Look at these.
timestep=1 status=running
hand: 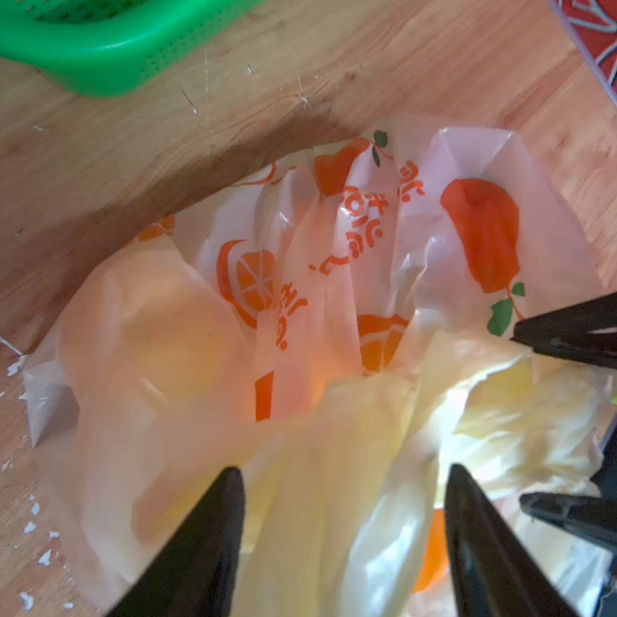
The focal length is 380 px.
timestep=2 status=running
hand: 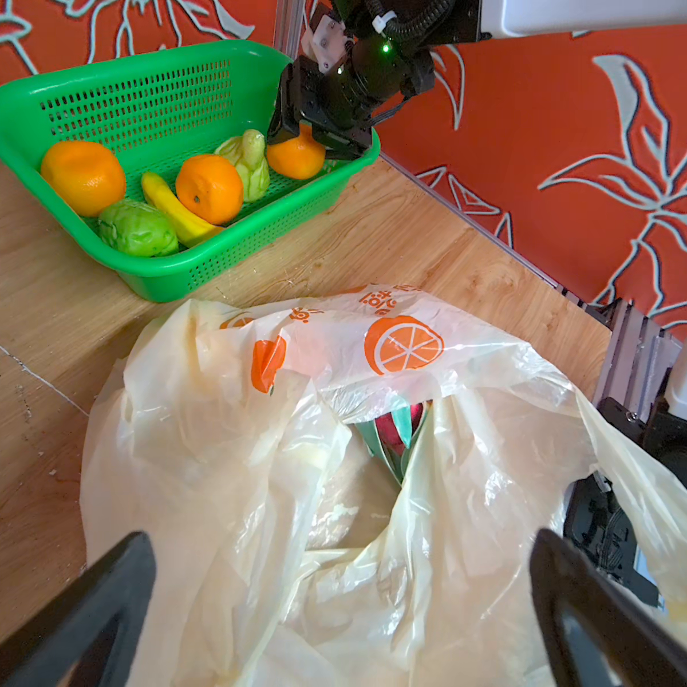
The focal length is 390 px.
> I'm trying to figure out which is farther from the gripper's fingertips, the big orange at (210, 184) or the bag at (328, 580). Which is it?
big orange
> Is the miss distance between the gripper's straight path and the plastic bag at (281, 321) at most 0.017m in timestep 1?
No
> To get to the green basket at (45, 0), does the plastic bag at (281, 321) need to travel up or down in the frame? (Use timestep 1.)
up
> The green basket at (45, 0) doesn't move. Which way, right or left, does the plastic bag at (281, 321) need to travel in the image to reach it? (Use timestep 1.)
left
